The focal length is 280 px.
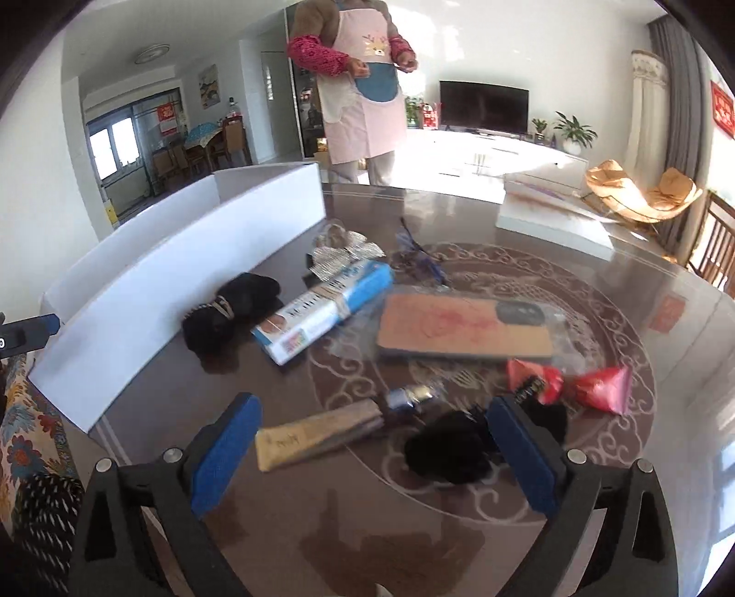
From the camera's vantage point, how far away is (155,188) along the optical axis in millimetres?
3315

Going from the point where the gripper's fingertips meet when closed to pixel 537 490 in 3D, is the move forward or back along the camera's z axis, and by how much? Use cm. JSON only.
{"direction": "back", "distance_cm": 6.8}

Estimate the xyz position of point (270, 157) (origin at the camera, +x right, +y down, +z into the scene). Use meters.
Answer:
(-1.602, -2.508, 3.758)

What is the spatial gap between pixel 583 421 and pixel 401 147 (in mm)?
1245

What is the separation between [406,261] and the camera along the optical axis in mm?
313

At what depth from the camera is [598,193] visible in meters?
1.28

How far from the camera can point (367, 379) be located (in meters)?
0.20

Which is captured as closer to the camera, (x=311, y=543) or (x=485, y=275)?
(x=311, y=543)

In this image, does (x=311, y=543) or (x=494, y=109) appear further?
(x=494, y=109)

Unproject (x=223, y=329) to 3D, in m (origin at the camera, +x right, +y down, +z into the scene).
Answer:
(-0.134, 0.012, 0.231)

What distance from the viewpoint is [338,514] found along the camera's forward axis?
132mm

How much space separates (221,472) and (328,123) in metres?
1.17

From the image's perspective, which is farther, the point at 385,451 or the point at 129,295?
the point at 129,295

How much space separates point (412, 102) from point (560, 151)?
1.66m

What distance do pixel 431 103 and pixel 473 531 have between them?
3368 millimetres

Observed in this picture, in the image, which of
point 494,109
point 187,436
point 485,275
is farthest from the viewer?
point 494,109

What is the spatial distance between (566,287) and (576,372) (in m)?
0.12

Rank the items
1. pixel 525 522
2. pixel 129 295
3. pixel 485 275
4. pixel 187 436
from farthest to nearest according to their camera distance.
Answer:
pixel 485 275, pixel 129 295, pixel 187 436, pixel 525 522

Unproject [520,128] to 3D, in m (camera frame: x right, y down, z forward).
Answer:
(1.485, -1.877, 2.077)

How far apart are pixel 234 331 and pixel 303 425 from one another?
0.420ft

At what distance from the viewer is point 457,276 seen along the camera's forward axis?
290mm

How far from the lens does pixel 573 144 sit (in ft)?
5.94

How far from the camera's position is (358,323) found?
0.791 ft

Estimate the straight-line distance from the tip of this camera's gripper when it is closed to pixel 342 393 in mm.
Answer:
71

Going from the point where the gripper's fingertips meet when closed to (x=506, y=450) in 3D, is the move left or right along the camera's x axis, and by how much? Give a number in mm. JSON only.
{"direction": "right", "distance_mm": 48}

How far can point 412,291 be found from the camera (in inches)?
10.11

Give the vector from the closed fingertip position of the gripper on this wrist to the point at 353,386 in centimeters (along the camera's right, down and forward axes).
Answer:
(-1.5, 1.4, 7.0)
